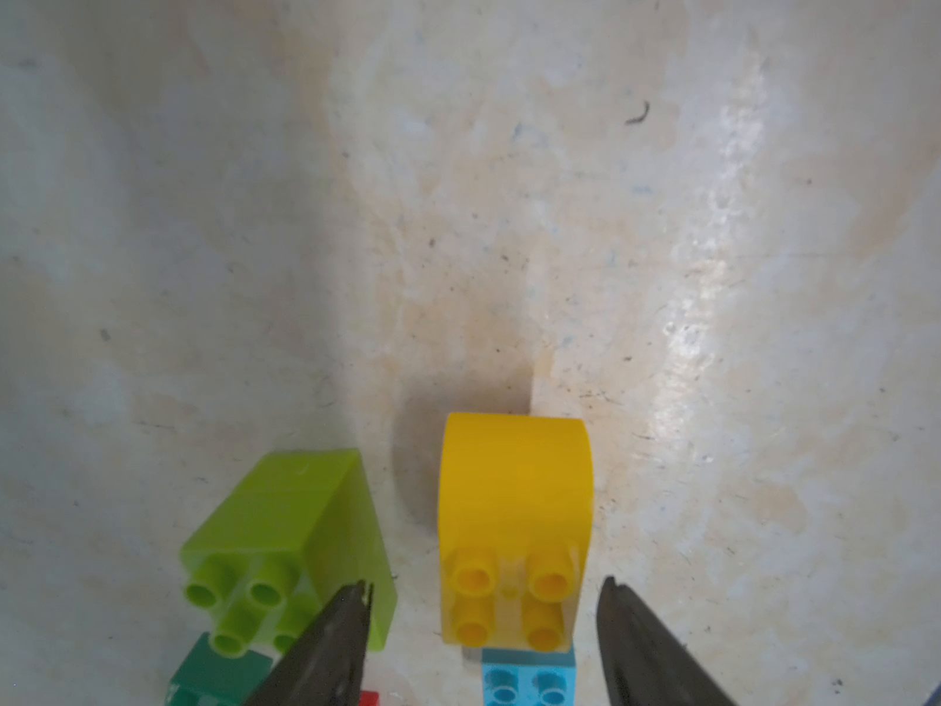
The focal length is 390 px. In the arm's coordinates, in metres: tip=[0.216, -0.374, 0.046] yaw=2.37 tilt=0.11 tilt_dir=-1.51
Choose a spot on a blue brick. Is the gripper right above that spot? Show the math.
Blue brick: pixel (527, 682)
Going straight down, the gripper lands at: (474, 598)
Offset right in the image ≈ 0.015 m
Offset up in the image ≈ -0.056 m
Image right, in the arm's axes = (cos(yaw), sin(yaw)) = (cos(2.37), sin(2.37)) = (-0.717, 0.697)
Image up, in the arm's axes = (-sin(yaw), cos(yaw)) = (-0.697, -0.717)
Move = offset right × image right + offset up × image up = 0.015 × (-0.717, 0.697) + (-0.056) × (-0.697, -0.717) = (0.028, 0.051) m
Target = tip + move = (0.216, -0.374) + (0.028, 0.051) = (0.244, -0.323) m
Distance to move = √(0.028² + 0.051²) = 0.058 m
Lined up (within 0.02 m)? 0.058 ≥ 0.02, so no
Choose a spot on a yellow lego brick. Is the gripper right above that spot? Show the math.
Yellow lego brick: pixel (511, 526)
Going straight down, the gripper lands at: (474, 598)
Offset right in the image ≈ 0.007 m
Offset up in the image ≈ 0.025 m
Image right, in the arm's axes = (cos(yaw), sin(yaw)) = (cos(2.37), sin(2.37)) = (-0.717, 0.697)
Image up, in the arm's axes = (-sin(yaw), cos(yaw)) = (-0.697, -0.717)
Move = offset right × image right + offset up × image up = 0.007 × (-0.717, 0.697) + 0.025 × (-0.697, -0.717) = (-0.022, -0.013) m
Target = tip + move = (0.216, -0.374) + (-0.022, -0.013) = (0.194, -0.387) m
Distance to move = √((-0.022)² + (-0.013)²) = 0.026 m
Lined up (within 0.02 m)? 0.026 ≥ 0.02, so no
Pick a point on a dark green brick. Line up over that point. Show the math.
Dark green brick: pixel (213, 676)
Going straight down, the gripper lands at: (474, 598)
Offset right in the image ≈ -0.106 m
Offset up in the image ≈ -0.079 m
Image right, in the arm's axes = (cos(yaw), sin(yaw)) = (cos(2.37), sin(2.37)) = (-0.717, 0.697)
Image up, in the arm's axes = (-sin(yaw), cos(yaw)) = (-0.697, -0.717)
Move = offset right × image right + offset up × image up = -0.106 × (-0.717, 0.697) + (-0.079) × (-0.697, -0.717) = (0.131, -0.017) m
Target = tip + move = (0.216, -0.374) + (0.131, -0.017) = (0.347, -0.391) m
Distance to move = √(0.131² + (-0.017)²) = 0.132 m
Lined up before the move (within 0.02 m)? 0.132 ≥ 0.02, so no
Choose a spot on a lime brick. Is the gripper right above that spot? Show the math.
Lime brick: pixel (286, 537)
Going straight down, the gripper lands at: (474, 598)
Offset right in the image ≈ -0.044 m
Offset up in the image ≈ 0.015 m
Image right, in the arm's axes = (cos(yaw), sin(yaw)) = (cos(2.37), sin(2.37)) = (-0.717, 0.697)
Image up, in the arm's axes = (-sin(yaw), cos(yaw)) = (-0.697, -0.717)
Move = offset right × image right + offset up × image up = -0.044 × (-0.717, 0.697) + 0.015 × (-0.697, -0.717) = (0.021, -0.041) m
Target = tip + move = (0.216, -0.374) + (0.021, -0.041) = (0.237, -0.415) m
Distance to move = √(0.021² + (-0.041)²) = 0.046 m
Lined up (within 0.02 m)? 0.046 ≥ 0.02, so no
